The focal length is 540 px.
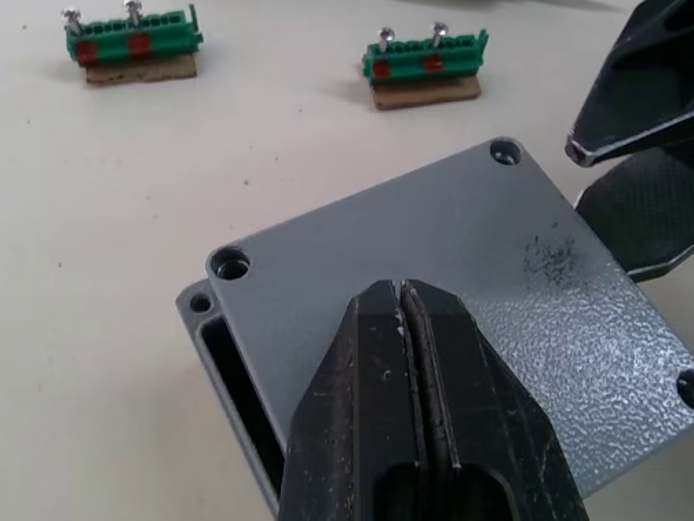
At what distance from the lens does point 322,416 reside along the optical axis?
0.07 meters

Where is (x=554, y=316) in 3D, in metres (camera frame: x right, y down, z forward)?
(0.041, 0.011, 0.106)

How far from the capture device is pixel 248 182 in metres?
0.19

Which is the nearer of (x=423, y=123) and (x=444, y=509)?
(x=444, y=509)

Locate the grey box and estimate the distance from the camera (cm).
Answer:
(230, 389), 10.8 cm

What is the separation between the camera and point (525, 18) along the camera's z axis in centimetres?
24.5

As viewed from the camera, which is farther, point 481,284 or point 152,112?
point 152,112

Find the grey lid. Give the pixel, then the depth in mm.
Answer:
(486, 272), 110 mm

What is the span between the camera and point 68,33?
0.635ft

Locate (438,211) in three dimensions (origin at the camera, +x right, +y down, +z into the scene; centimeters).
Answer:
(2.0, -1.1, 11.8)

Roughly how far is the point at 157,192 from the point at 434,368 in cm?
14.0

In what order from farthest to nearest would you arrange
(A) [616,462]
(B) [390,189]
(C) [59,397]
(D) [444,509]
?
1. (C) [59,397]
2. (B) [390,189]
3. (A) [616,462]
4. (D) [444,509]

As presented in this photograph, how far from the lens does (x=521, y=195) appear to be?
12.0 centimetres

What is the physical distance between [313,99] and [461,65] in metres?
0.06

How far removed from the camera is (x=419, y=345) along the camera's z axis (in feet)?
0.26

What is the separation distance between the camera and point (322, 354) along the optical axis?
0.10 m

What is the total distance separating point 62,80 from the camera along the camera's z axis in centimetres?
20.3

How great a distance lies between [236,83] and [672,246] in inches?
6.30

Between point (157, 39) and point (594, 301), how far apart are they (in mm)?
178
